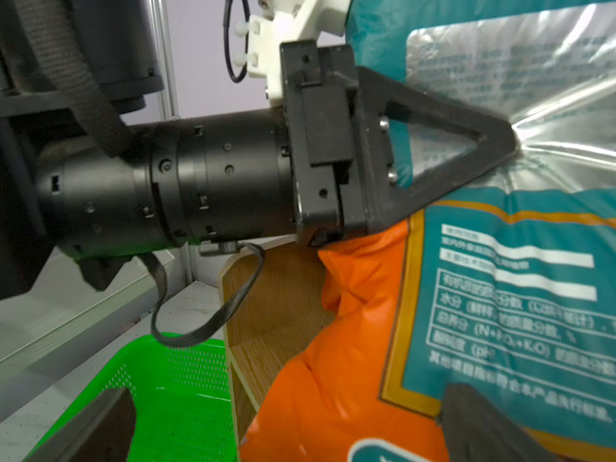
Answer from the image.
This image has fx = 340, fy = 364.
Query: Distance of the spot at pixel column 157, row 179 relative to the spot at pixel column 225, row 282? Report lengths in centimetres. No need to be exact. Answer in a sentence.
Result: The 3D distance between the spot at pixel column 225, row 282 and the spot at pixel column 157, row 179 comes to 15cm.
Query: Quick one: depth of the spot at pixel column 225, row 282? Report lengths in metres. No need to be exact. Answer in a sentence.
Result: The spot at pixel column 225, row 282 lies at roughly 0.27m from the camera.
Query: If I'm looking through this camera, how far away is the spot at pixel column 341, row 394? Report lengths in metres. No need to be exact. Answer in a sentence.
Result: The camera sees the spot at pixel column 341, row 394 at a depth of 0.11m.
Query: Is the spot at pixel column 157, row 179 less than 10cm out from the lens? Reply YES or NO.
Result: NO.
